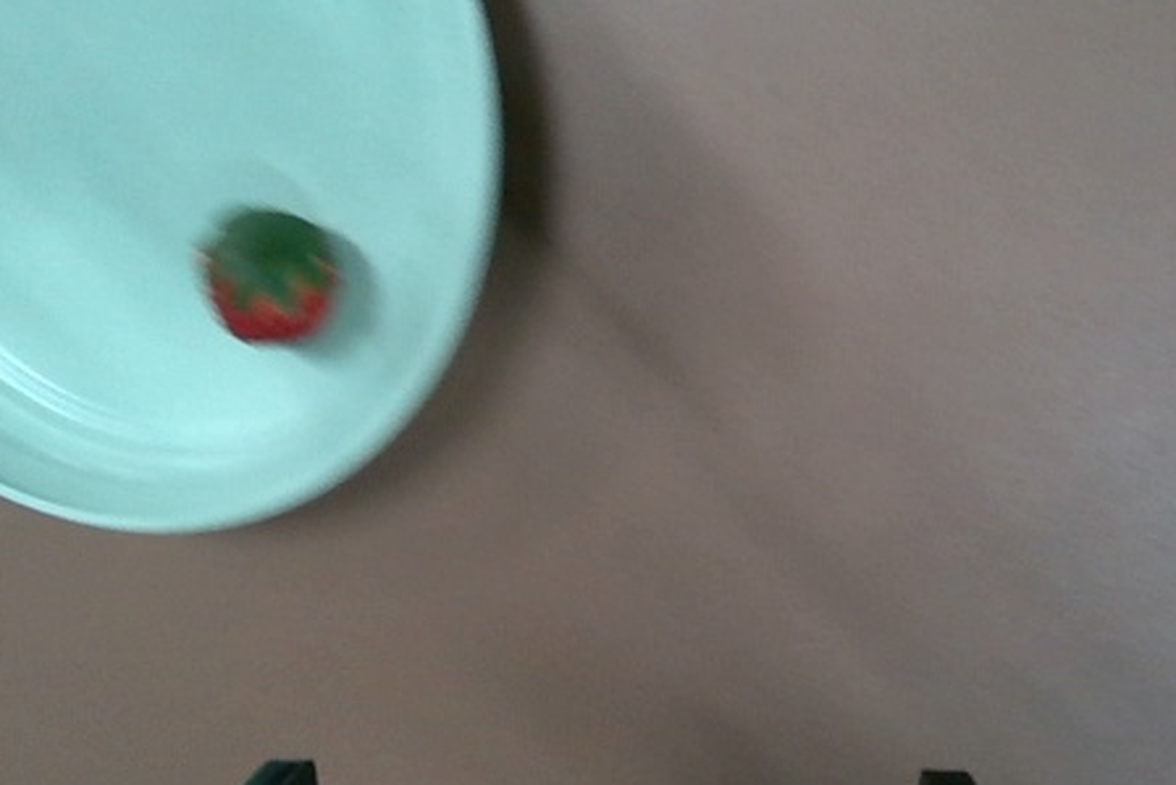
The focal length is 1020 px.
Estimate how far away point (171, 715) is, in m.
0.308
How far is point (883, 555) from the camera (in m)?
0.263
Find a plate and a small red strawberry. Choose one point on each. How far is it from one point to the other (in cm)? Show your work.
Plate: pixel (177, 11), depth ~ 24.4 cm
Small red strawberry: pixel (269, 261), depth ~ 23.4 cm
Gap in the image plane ~ 6.7 cm
Depth gap = 24.4 - 23.4 = 1.0 cm
Straight-line distance = sqrt(gap in the image plane**2 + depth gap**2) = sqrt(6.7**2 + 1.0**2) = 6.8 cm
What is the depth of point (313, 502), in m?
0.280
